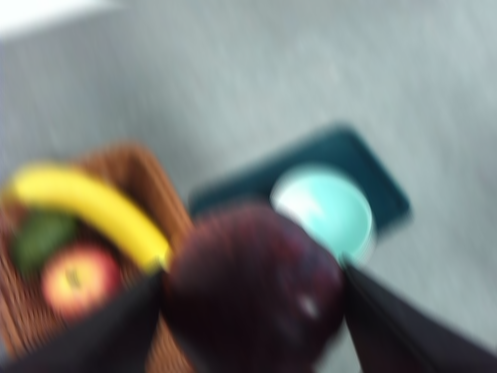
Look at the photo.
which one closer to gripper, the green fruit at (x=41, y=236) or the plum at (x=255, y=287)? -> plum
